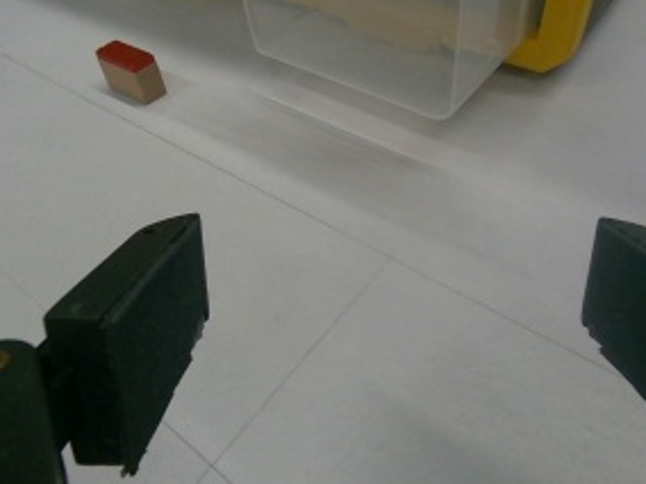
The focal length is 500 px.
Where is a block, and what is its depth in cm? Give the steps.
Location: (133, 71)
Endpoints: (116, 41), (148, 104)
Size in pixels = √((148 - 116)² + (104 - 41)²) = 71 px
True size ≈ 4.0 cm
Depth = focal length · true size / size in pixels = 500 · 4.0 / 71 = 28.2 cm
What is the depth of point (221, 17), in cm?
34.0
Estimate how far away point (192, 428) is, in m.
0.15
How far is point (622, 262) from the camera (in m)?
0.09
